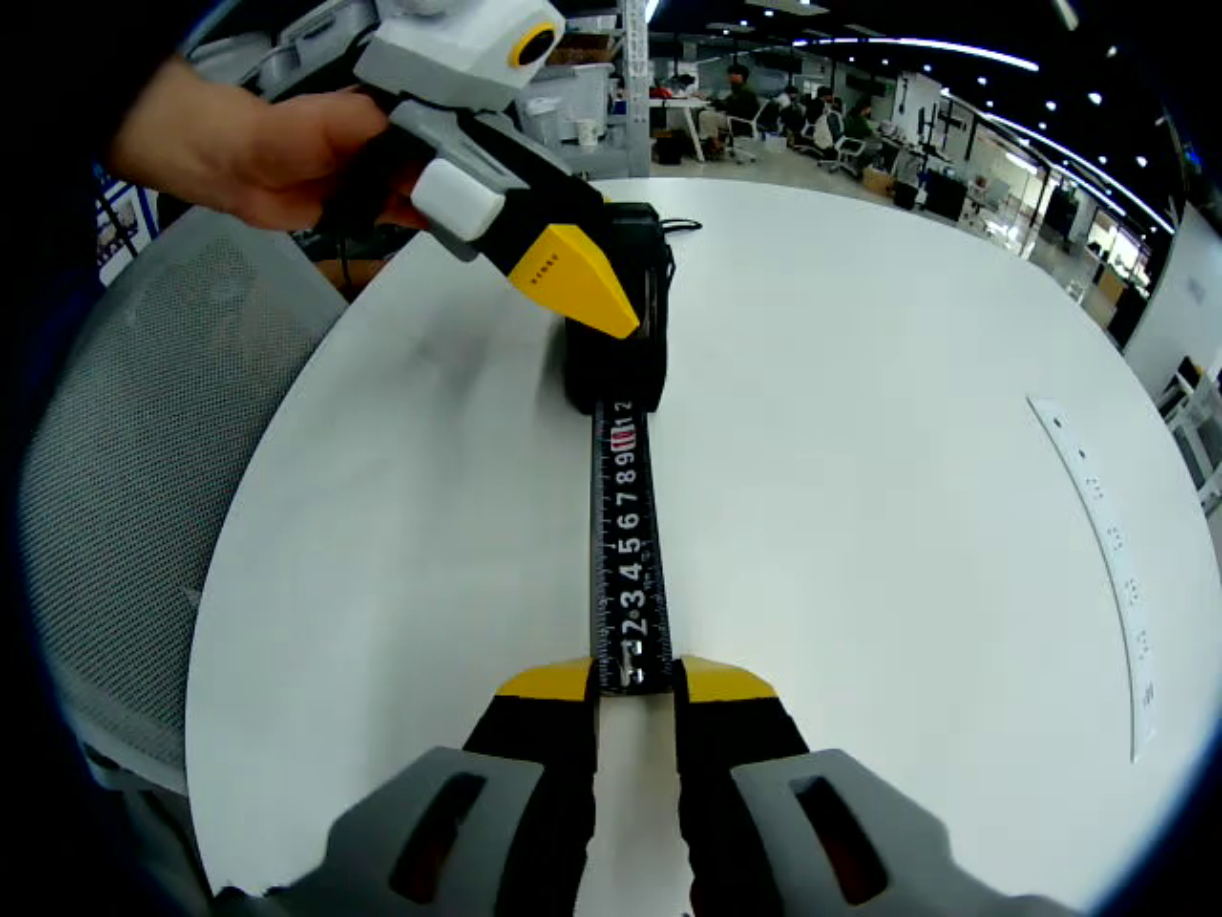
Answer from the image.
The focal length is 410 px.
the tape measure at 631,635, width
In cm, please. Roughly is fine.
Best guess: 2 cm.
